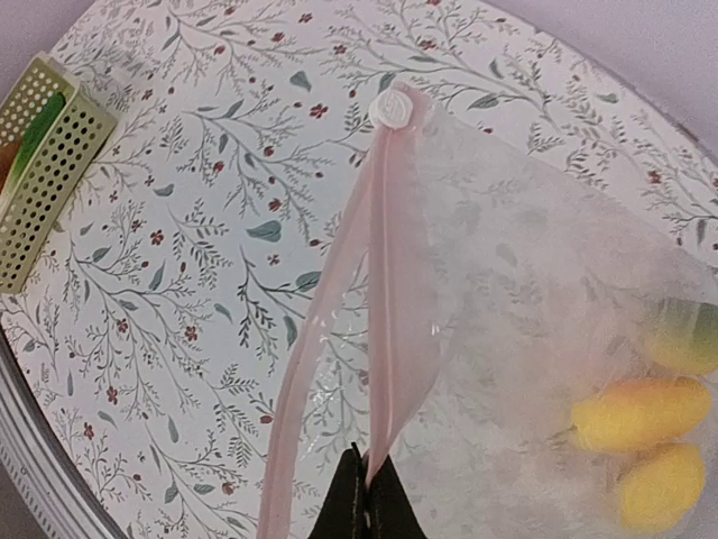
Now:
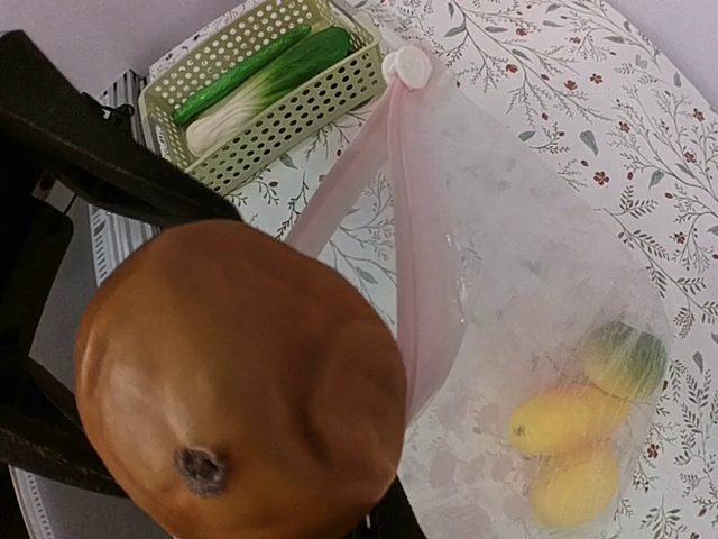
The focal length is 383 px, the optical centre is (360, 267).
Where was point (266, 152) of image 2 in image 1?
[36, 228]
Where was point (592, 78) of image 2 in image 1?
[301, 19]
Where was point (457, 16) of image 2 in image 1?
[173, 25]
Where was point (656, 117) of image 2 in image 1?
[379, 23]
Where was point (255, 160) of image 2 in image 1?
[31, 238]
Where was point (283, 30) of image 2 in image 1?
[39, 109]
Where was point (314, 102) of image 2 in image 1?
[52, 168]
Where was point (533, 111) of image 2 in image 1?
[240, 80]
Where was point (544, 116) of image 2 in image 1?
[252, 79]
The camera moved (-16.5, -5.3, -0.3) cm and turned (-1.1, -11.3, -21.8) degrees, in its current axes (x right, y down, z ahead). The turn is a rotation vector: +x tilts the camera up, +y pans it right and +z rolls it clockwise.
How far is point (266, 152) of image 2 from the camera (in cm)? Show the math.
In image 1: (36, 228)
Lens distortion: too large to triangulate
Depth ≈ 41.7 cm
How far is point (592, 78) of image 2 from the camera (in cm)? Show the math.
In image 1: (301, 19)
Lens distortion: too large to triangulate
Depth ≈ 36.5 cm
